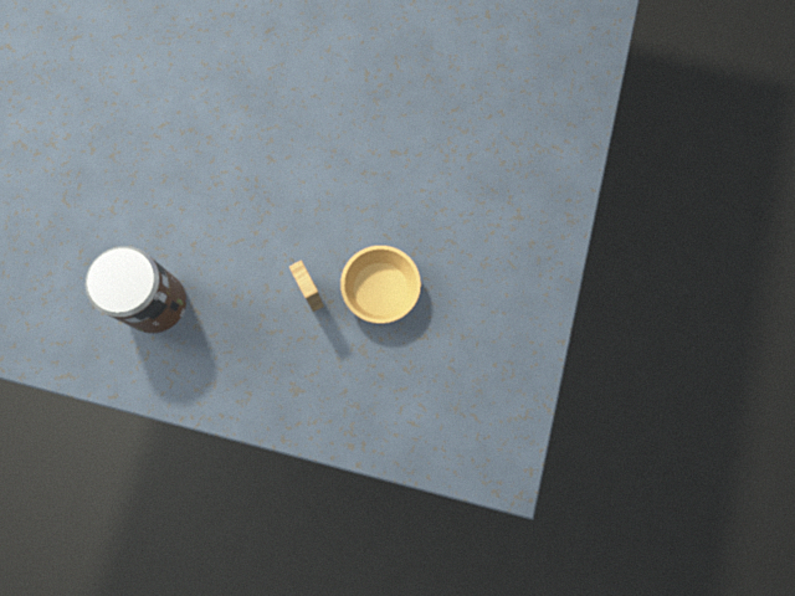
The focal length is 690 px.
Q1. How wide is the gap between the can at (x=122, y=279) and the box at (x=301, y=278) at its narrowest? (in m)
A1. ~0.129m.

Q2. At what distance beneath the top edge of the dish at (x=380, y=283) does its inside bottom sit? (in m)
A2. ~0.026m.

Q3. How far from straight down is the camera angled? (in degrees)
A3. ~13°.

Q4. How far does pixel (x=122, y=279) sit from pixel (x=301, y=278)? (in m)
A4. ~0.180m.

